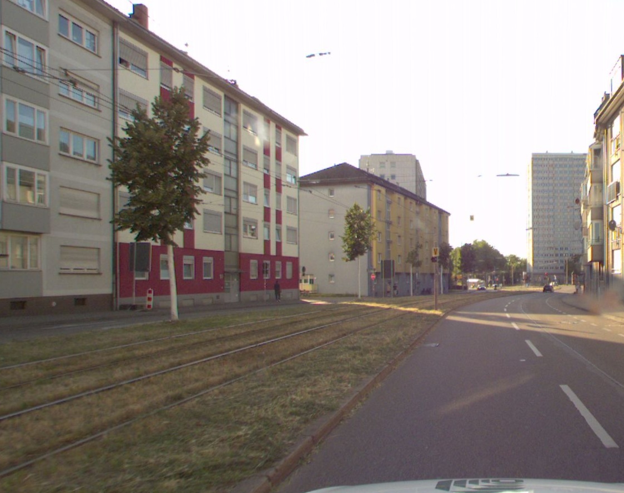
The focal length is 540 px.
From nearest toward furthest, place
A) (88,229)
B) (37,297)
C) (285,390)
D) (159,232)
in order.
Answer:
1. (285,390)
2. (159,232)
3. (37,297)
4. (88,229)

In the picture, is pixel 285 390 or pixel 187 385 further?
pixel 187 385

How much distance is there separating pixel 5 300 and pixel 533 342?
2293 cm

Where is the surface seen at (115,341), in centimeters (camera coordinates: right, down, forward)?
(-449, 236, 1514)

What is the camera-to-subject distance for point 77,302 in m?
30.6

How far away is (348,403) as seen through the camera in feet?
20.6

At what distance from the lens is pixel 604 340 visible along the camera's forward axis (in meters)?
11.6

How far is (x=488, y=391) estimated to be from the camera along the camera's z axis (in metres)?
6.91

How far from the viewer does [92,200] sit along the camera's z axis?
31944 millimetres

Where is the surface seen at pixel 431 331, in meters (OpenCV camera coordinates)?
(3.61, 2.50, 15.78)

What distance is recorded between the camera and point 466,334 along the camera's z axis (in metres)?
14.5

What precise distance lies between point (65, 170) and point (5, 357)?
19.0 m

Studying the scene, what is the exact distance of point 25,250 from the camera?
2801cm

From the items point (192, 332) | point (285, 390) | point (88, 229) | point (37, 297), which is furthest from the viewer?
point (88, 229)

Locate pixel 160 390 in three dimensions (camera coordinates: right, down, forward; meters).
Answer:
(-1.92, 1.96, 8.22)

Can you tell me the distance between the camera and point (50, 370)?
35.8 ft

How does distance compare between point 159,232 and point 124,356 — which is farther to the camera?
point 159,232

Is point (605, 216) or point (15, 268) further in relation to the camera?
point (605, 216)

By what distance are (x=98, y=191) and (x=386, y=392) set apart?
2759cm

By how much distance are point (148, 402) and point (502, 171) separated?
31148mm

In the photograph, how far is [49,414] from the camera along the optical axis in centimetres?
722

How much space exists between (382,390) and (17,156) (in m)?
24.2

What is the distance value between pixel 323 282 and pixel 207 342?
5871 centimetres
